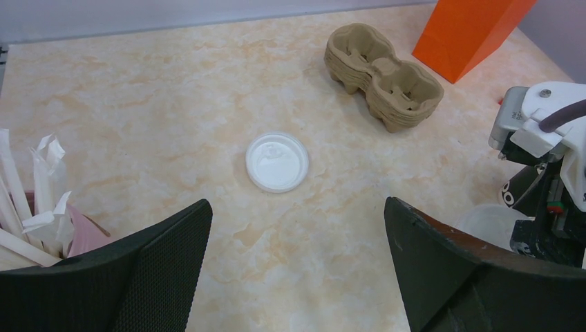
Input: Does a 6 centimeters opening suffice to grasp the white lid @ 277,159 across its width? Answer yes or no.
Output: No
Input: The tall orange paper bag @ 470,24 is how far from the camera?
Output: 52.5 centimeters
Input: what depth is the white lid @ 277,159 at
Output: 45.3 centimeters
